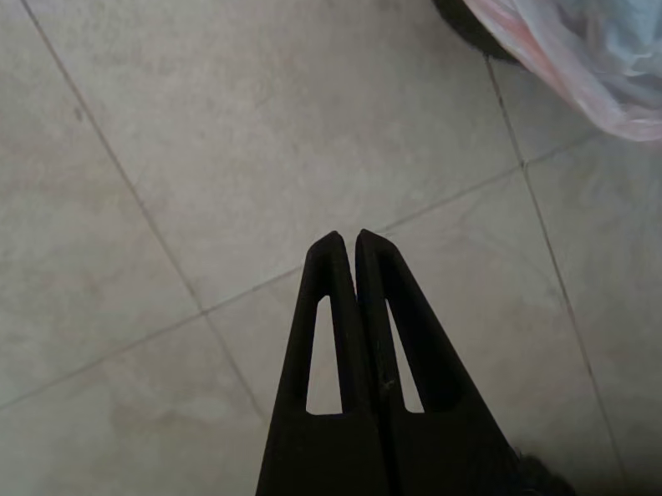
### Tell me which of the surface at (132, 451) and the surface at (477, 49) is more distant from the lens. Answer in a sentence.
That would be the surface at (132, 451).

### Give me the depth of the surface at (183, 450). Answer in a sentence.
The depth is 52.2 cm.

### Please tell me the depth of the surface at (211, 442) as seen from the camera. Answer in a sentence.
It's roughly 52.2 cm from the lens.

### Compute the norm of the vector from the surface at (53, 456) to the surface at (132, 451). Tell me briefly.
Somewhere around 7.8 cm.

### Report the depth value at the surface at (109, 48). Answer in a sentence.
It's 41.5 cm away.

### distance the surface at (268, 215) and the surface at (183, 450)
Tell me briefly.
Roughly 25.3 cm.

